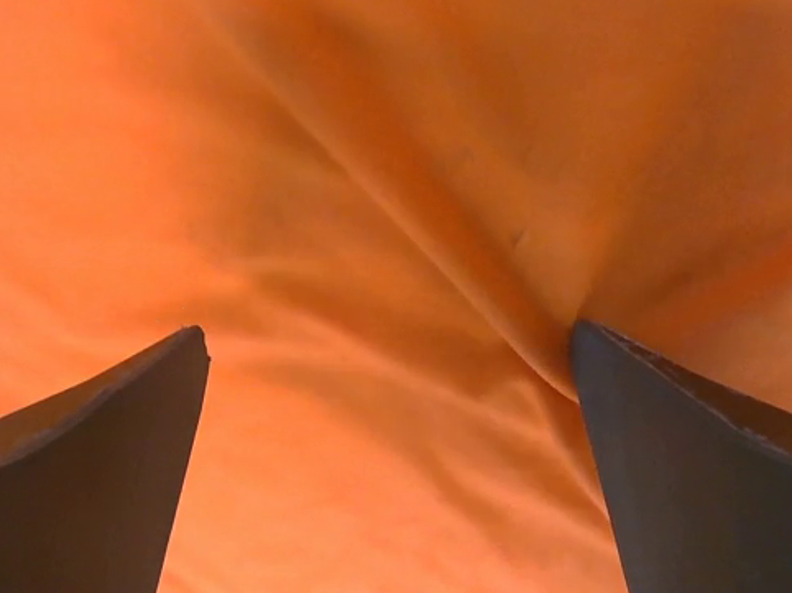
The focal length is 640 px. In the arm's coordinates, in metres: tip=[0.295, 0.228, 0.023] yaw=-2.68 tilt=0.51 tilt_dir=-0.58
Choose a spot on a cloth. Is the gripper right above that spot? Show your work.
Cloth: at (380, 124)
Going straight down, the gripper lands at: (399, 321)
Gap right in the image ≈ -0.003 m
Gap up in the image ≈ 0.050 m
Image right, in the arm's axes = (cos(yaw), sin(yaw)) = (cos(-2.68), sin(-2.68)) = (-0.895, -0.445)
Image up, in the arm's axes = (-sin(yaw), cos(yaw)) = (0.445, -0.895)
Move = gap right * image right + gap up * image up = -0.003 * (-0.895, -0.445) + 0.050 * (0.445, -0.895) = (0.025, -0.043) m
Goal = tip + move = (0.295, 0.228) + (0.025, -0.043) = (0.320, 0.185) m
Distance to move = sqrt(0.025^2 + (-0.043)^2) = 0.050 m
Lined up (within 0.02 m)? 0.050 >= 0.02, so no
